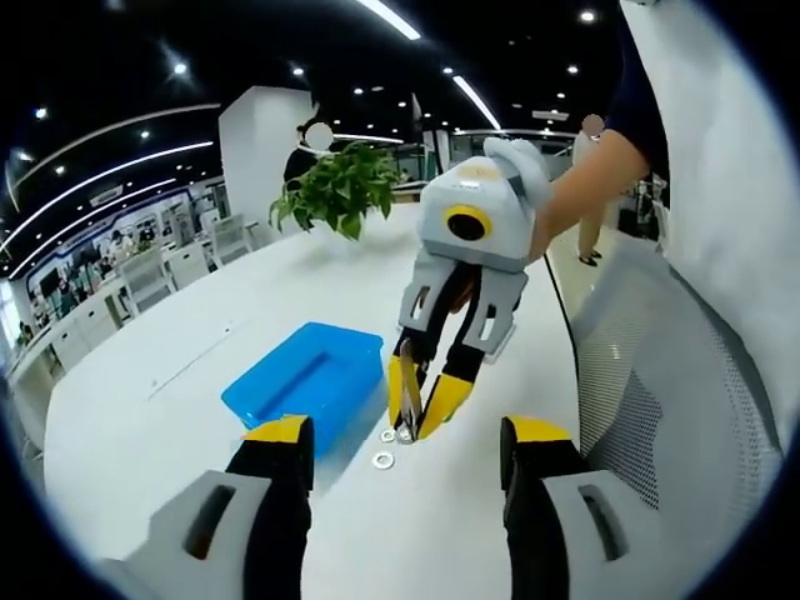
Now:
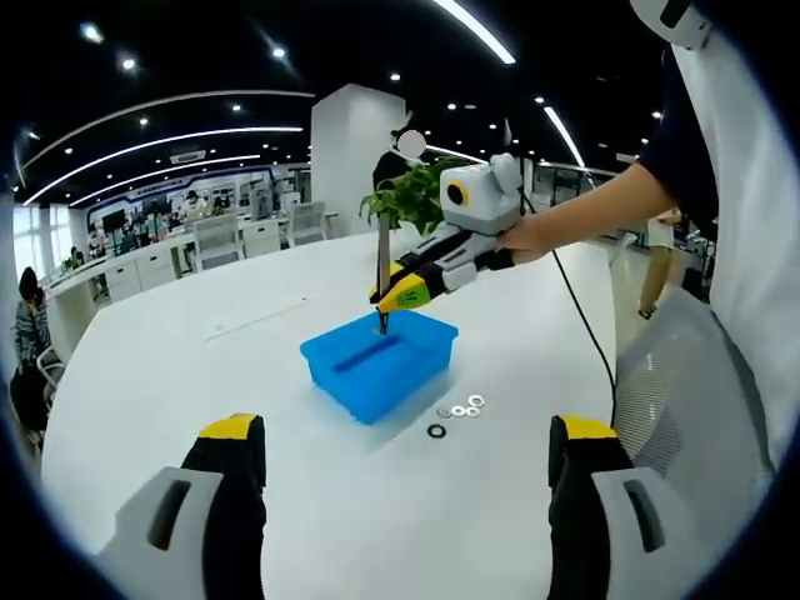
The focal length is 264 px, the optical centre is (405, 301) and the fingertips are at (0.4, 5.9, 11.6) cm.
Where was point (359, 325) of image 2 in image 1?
[278, 355]
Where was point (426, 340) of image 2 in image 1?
[353, 354]
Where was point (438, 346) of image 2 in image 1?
[366, 359]
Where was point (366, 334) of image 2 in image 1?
[288, 362]
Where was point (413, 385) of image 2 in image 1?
[351, 409]
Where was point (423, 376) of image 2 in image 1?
[359, 397]
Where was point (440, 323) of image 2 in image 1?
[362, 333]
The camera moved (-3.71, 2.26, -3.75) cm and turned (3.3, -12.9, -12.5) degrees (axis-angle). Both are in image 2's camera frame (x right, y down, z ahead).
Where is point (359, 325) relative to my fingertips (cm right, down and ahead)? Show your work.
Match in image 1: (278, 355)
Lens distortion: too large to triangulate
Depth by eye ~ 35.5 cm
Right of the camera ~ -6.3 cm
Down from the camera ~ 3.4 cm
Offset = (right, down, depth) - fingertips = (-6.3, 3.4, 35.5) - (0.4, 5.9, 11.6) = (-6.7, -2.5, 23.9) cm
Would closing now pinch that exact spot? no
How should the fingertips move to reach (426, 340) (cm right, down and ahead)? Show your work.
Match in image 1: (353, 354)
Lens distortion: too large to triangulate
Depth by eye ~ 36.7 cm
Right of the camera ~ 3.0 cm
Down from the camera ~ 5.6 cm
Offset = (right, down, depth) - fingertips = (3.0, 5.6, 36.7) - (0.4, 5.9, 11.6) = (2.6, -0.3, 25.1) cm
Would closing now pinch that exact spot? no
